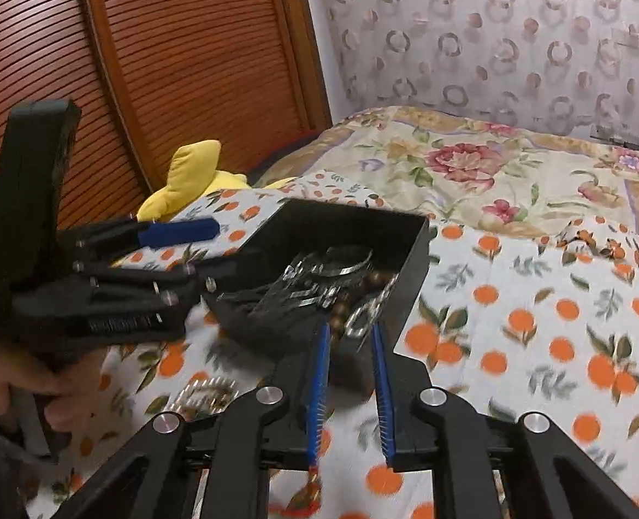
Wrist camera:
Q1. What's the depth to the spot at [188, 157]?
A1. Around 59.4 cm

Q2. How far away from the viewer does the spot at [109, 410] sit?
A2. Around 23.0 cm

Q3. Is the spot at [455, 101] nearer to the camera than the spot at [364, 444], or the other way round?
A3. The spot at [364, 444]

